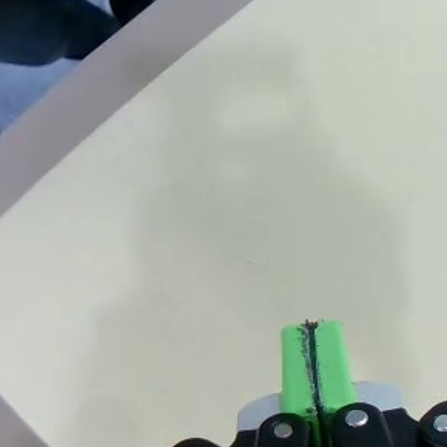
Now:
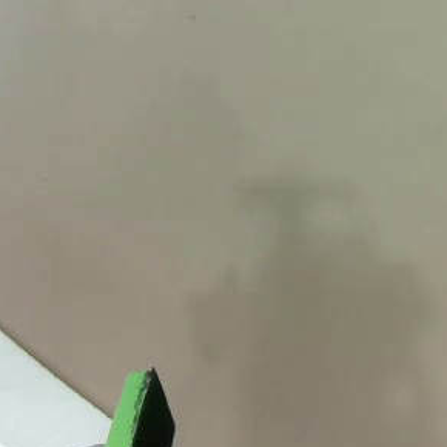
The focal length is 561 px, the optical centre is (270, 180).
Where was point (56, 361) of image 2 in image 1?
out of view
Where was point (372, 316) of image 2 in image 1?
out of view
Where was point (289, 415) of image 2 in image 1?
out of view
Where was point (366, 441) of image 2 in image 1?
out of view
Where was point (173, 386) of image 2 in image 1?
out of view
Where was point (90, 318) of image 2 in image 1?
out of view
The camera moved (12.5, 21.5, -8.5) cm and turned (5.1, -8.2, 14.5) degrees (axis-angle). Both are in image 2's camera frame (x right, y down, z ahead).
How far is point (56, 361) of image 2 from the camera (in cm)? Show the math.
Match in image 1: out of view, so can't triangulate
Estimated depth ≈ 40.7 cm
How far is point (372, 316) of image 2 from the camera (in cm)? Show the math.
Match in image 1: out of view, so can't triangulate
Estimated depth ≈ 40.0 cm
